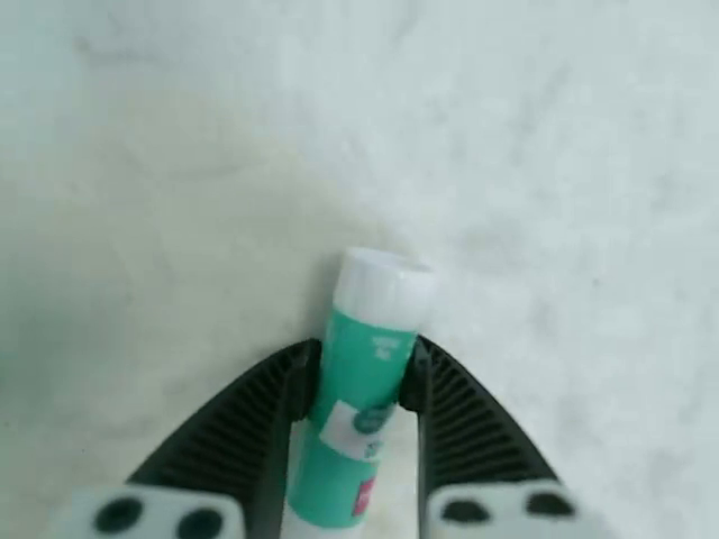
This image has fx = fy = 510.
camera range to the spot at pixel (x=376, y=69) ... 131 mm
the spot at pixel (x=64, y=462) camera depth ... 153 mm
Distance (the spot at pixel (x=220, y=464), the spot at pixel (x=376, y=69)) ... 99 mm
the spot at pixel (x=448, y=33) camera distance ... 129 mm
